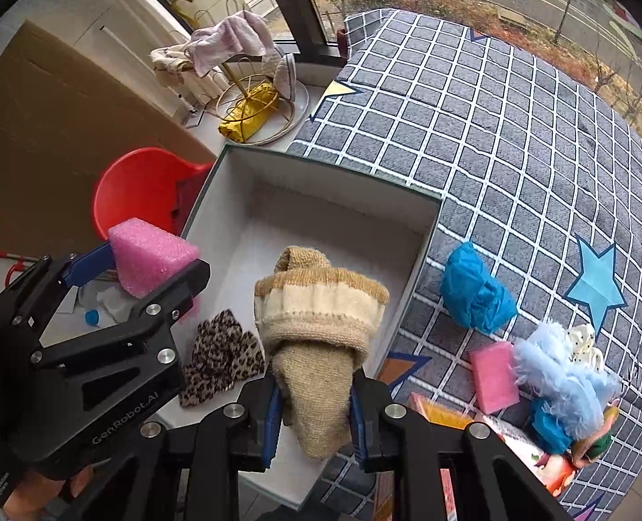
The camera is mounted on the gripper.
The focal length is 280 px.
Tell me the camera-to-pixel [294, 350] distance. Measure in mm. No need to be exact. 89 mm
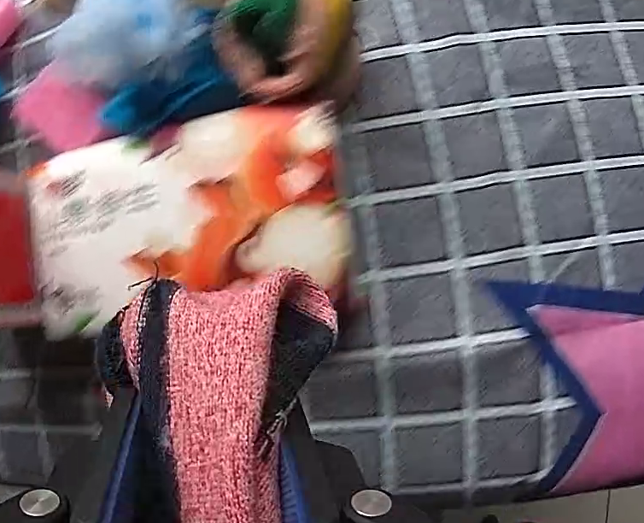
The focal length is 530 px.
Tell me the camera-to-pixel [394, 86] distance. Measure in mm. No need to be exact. 271 mm
